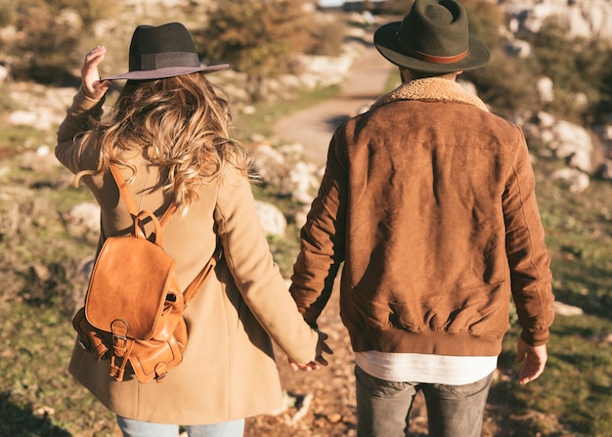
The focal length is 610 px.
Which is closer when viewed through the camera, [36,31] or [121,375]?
[121,375]

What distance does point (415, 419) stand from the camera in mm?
4008

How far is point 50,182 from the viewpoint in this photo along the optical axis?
27.6ft

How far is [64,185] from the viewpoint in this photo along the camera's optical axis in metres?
8.41

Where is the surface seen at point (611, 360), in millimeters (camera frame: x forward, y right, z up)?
(4930, 2461, -1142)

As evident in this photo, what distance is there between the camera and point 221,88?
7.05ft

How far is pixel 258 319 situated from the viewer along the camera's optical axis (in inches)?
83.6

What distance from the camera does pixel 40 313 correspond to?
4852 millimetres

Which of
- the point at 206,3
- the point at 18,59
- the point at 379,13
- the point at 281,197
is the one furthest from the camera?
the point at 379,13

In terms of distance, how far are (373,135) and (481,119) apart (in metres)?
0.35

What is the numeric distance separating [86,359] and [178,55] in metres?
1.15

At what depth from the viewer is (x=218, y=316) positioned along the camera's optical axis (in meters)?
2.11

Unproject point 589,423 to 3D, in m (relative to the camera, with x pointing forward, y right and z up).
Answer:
(3.93, 1.82, -1.32)

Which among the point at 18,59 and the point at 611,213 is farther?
the point at 18,59

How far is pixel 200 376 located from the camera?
2.08m

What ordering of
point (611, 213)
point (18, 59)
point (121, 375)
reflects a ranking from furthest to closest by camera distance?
point (18, 59), point (611, 213), point (121, 375)

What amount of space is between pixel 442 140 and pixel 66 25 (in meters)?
19.8

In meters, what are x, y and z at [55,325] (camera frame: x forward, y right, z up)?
(4.73, -1.94, -0.82)

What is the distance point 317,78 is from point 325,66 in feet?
9.22

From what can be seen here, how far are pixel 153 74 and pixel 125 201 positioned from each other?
0.42 m

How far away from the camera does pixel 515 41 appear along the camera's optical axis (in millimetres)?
27000

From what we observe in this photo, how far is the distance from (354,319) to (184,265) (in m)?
0.65

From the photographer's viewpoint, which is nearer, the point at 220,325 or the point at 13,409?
the point at 220,325
